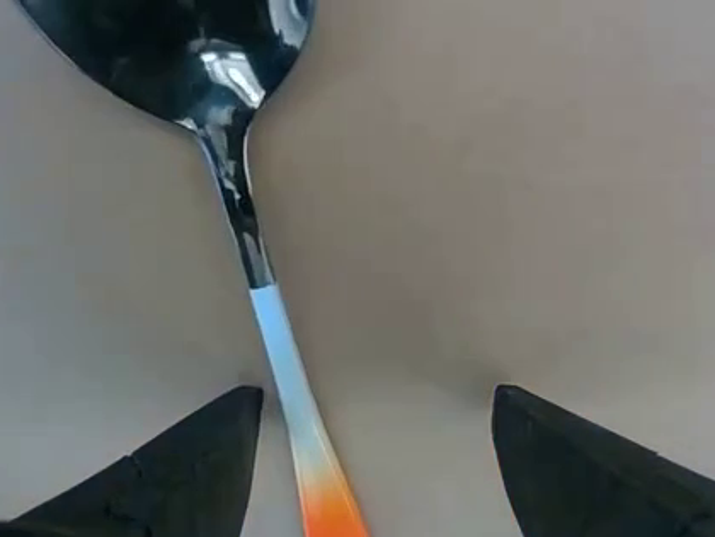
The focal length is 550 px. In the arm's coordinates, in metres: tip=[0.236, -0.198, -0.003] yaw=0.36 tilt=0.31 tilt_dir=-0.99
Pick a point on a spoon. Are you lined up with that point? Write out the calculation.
Spoon: pixel (269, 324)
Spot straight below the gripper: (364, 350)
Error right in the picture ≈ -0.020 m
Error up in the picture ≈ 0.013 m
Picture right, in the arm's axes = (cos(yaw), sin(yaw)) = (cos(0.36), sin(0.36)) = (0.936, 0.352)
Picture up, in the arm's axes = (-sin(yaw), cos(yaw)) = (-0.352, 0.936)
Move = error right * picture right + error up * picture up = -0.020 * (0.936, 0.352) + 0.013 * (-0.352, 0.936) = (-0.023, 0.005) m
New position = tip + move = (0.236, -0.198) + (-0.023, 0.005) = (0.213, -0.193) m
Distance to move = sqrt((-0.023)^2 + 0.005^2) = 0.024 m
Lined up (within 0.02 m)? 0.024 >= 0.02, so no
